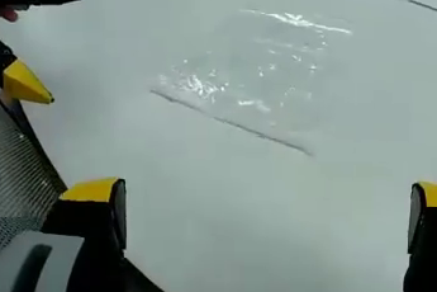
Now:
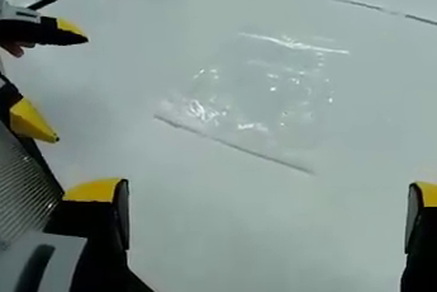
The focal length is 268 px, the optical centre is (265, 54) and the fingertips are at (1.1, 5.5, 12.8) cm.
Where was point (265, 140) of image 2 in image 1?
[263, 118]
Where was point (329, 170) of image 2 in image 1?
[328, 152]
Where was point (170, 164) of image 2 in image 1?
[165, 141]
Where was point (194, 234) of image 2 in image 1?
[190, 216]
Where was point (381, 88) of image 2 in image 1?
[384, 70]
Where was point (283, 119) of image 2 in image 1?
[282, 98]
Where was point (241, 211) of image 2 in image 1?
[238, 192]
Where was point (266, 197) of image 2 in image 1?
[264, 178]
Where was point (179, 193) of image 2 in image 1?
[174, 172]
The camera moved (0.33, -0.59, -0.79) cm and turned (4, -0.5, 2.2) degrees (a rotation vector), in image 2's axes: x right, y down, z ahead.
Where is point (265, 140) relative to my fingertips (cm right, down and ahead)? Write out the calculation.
In image 1: (263, 118)
Lens distortion: small
Corrected for the turn = (263, 118) rotated by (-4, 0.5, -2.2) degrees = (268, 138)
Parallax in x = 268 - 265 = 3 px, too small to triangulate
Estimated depth ≈ 23.7 cm
Right of the camera ≈ 0.0 cm
Down from the camera ≈ 7.9 cm
Offset = (right, down, depth) - fingertips = (0.0, 7.9, 23.7) - (1.1, 5.5, 12.8) = (-1.1, 2.4, 10.9) cm
Between the fingers? no
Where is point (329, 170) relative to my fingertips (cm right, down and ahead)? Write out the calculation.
In image 1: (328, 152)
Lens distortion: too large to triangulate
Estimated depth ≈ 20.6 cm
Right of the camera ≈ 5.5 cm
Down from the camera ≈ 9.8 cm
Offset = (right, down, depth) - fingertips = (5.5, 9.8, 20.6) - (1.1, 5.5, 12.8) = (4.4, 4.3, 7.8) cm
Between the fingers? no
